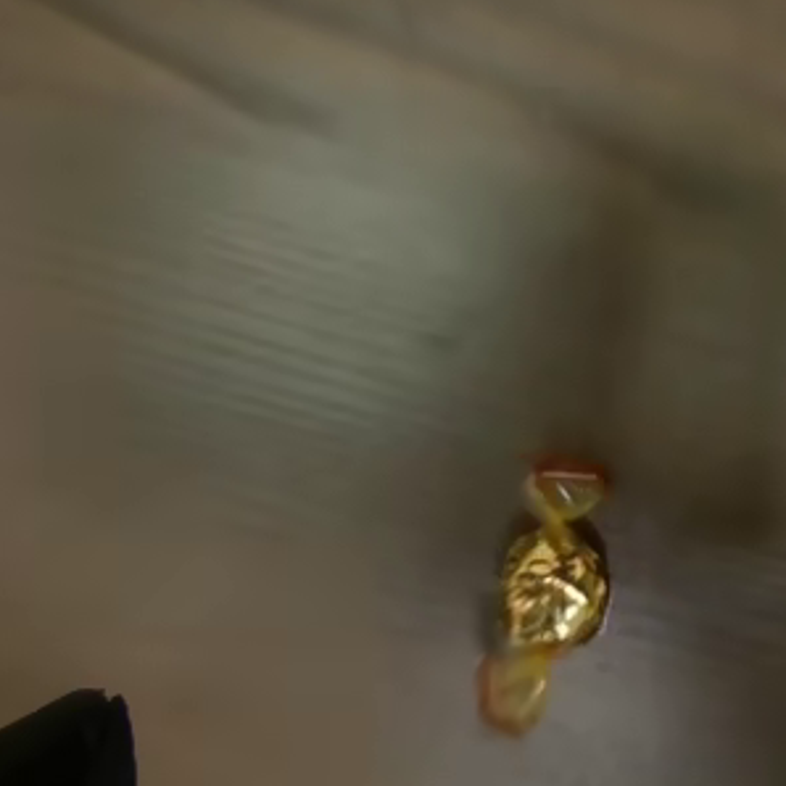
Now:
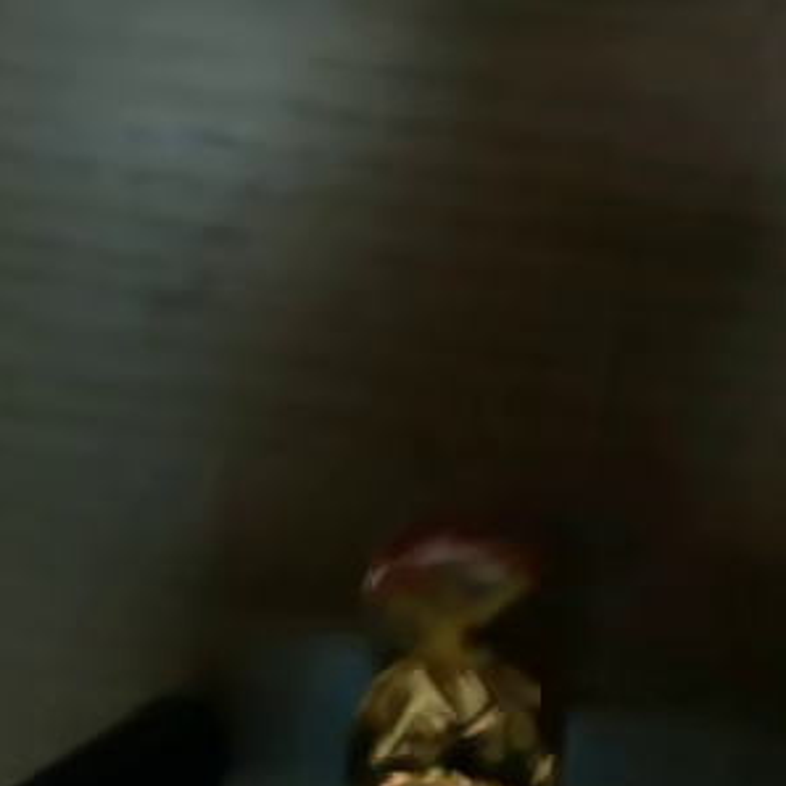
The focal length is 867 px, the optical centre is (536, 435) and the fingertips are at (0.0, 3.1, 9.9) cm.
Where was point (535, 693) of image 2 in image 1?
[596, 555]
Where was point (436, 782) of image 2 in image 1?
[551, 582]
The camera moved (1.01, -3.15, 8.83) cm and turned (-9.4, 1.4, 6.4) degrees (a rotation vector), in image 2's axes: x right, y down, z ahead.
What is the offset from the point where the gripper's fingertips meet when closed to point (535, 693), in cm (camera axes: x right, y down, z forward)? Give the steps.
In image 1: (596, 555)
Lens distortion: small
Without the rotation = (596, 555) rotated by (9.4, -1.4, -6.4) degrees = (579, 406)
Disparity in y = 406 - 693 = -287 px
Pixels from centre = 406 - 435 = -29 px
Depth = (focal length * move down - pixels from centre * move ahead) / disparity = (867 * (-3.15) - (-29) * 8.83) / (-287) = (-2731.05 - (-256.07)) / (-287) = -2474.98 / (-287) = 8.6 cm
Right of the camera = (x - centre x) * depth / focal length = (535 - 536) * 8.6 / 867 = 0.0 cm
Down from the camera = (y - centre y) * depth / focal length = (693 - 435) * 8.6 / 867 = 2.6 cm
From the fingertips = (right, down, depth) - fingertips = (0.0, 2.6, 8.6) - (0.0, 3.1, 9.9) = (0.0, -0.5, -1.3) cm
Is that point where the fingertips would close? maybe
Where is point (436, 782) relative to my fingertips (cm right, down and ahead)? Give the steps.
In image 1: (551, 582)
Lens distortion: small
Without the rotation = (551, 582) rotated by (9.4, -1.4, -6.4) degrees = (538, 437)
Disparity in y = 437 - 782 = -345 px
Pixels from centre = 437 - 435 = 2 px
Depth = (focal length * move down - pixels from centre * move ahead) / disparity = (867 * (-3.15) - 2 * 8.83) / (-345) = (-2731.05 - 17.66) / (-345) = -2748.71 / (-345) = 8.0 cm
Right of the camera = (x - centre x) * depth / focal length = (436 - 536) * 8.0 / 867 = -0.9 cm
Down from the camera = (y - centre y) * depth / focal length = (782 - 435) * 8.0 / 867 = 3.2 cm
From the fingertips = (right, down, depth) - fingertips = (-0.9, 3.2, 8.0) - (0.0, 3.1, 9.9) = (-0.9, 0.1, -1.9) cm
Is that point where the fingertips would close? yes
